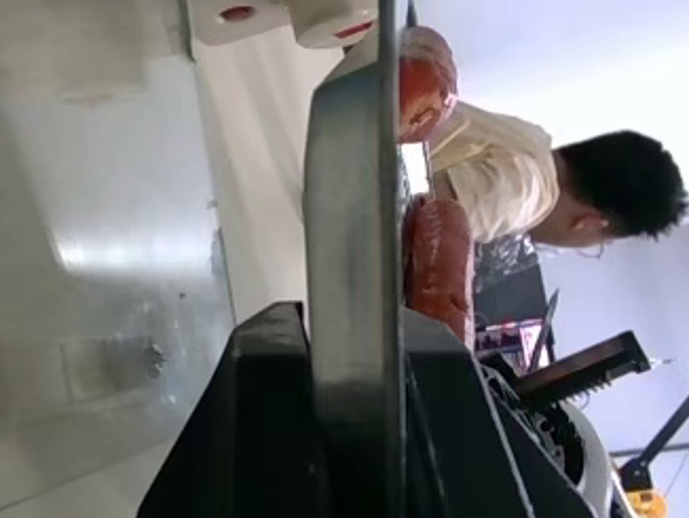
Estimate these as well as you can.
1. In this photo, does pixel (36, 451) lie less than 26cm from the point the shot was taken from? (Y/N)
Y
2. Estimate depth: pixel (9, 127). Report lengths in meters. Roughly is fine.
about 0.18m
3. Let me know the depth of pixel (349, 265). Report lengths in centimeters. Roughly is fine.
about 7cm
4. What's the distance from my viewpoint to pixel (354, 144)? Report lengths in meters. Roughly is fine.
about 0.07m
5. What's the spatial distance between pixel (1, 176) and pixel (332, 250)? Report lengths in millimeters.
about 134mm
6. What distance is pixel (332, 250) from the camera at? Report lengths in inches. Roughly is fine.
about 3in
